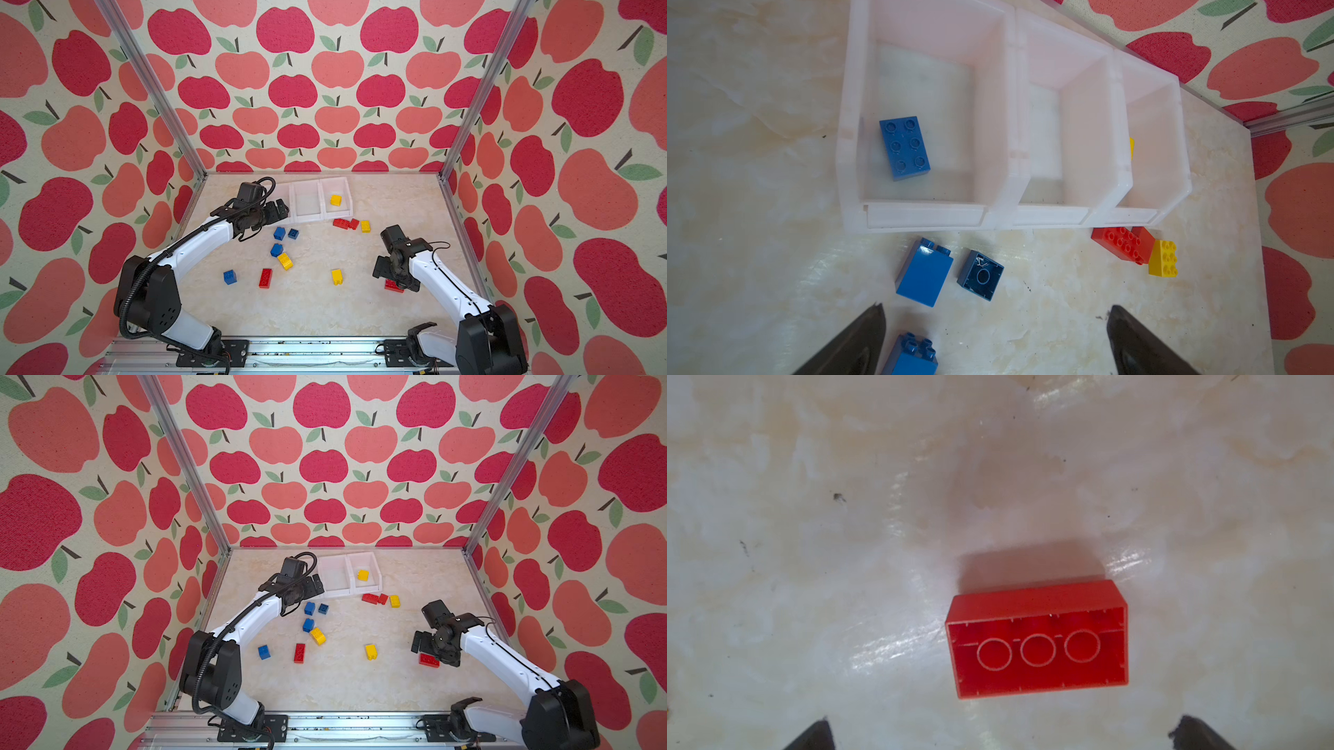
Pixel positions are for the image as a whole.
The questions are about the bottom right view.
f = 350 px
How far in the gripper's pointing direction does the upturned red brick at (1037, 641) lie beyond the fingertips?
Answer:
The axial distance from the jaws to the upturned red brick at (1037, 641) is 4.0 cm.
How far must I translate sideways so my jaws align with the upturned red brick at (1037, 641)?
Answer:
With respect to the gripper tips, the lateral displacement of the upturned red brick at (1037, 641) is 1.3 cm to the right.
